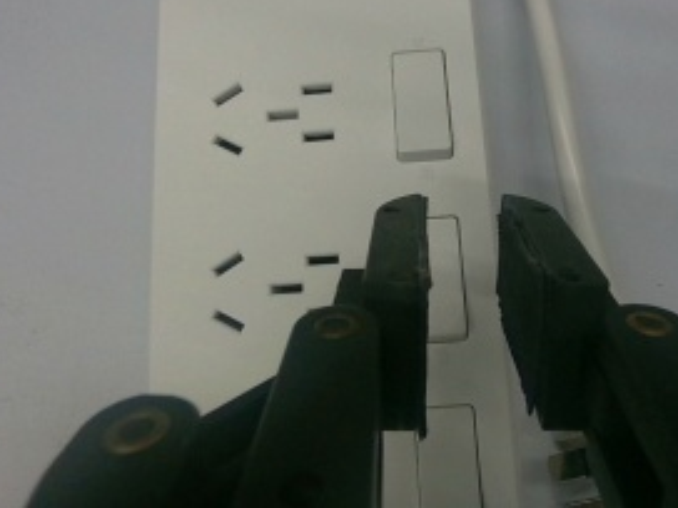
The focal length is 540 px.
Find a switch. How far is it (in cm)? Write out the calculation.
Position in the image: (422, 125)
Edge pixels: (394, 107), (446, 104)
Span in the image = √((446 - 394)² + (107 - 104)²) = 52 px
Real span ≈ 1.3 cm
Depth = focal length × real span / span in the image = 540 × 1.3 / 52 = 13.5 cm
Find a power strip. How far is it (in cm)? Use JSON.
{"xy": [317, 110], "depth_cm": 13.8}
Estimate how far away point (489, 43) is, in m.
0.165
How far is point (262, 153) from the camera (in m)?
0.136
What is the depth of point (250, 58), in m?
0.142
